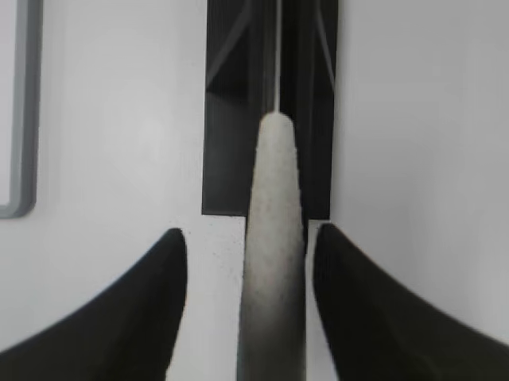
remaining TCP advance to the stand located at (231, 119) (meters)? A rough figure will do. 0.12 m.
